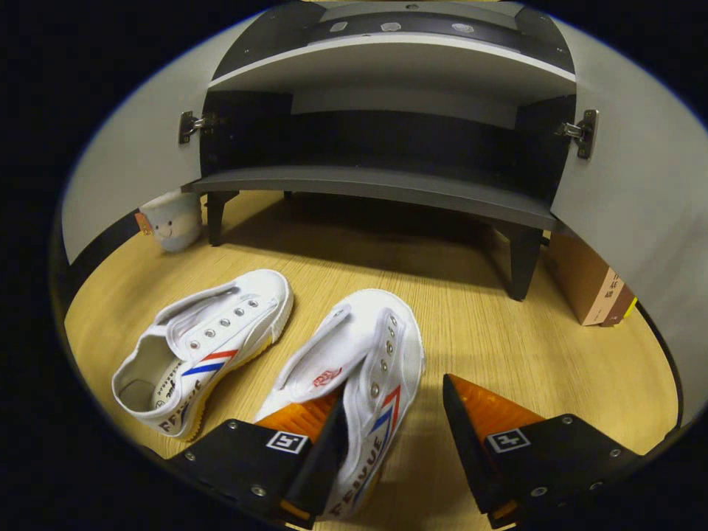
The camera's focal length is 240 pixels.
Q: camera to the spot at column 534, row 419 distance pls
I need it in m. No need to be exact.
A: around 0.06 m
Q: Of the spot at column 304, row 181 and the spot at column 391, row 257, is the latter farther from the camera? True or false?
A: true
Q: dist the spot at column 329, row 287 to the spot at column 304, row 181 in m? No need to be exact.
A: around 0.14 m
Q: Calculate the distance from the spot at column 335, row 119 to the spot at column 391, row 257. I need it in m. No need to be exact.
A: around 0.37 m
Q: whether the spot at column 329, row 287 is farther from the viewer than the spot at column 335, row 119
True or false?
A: false
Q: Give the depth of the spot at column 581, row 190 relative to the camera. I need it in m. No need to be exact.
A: around 0.12 m
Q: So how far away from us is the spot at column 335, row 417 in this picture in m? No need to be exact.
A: around 0.09 m
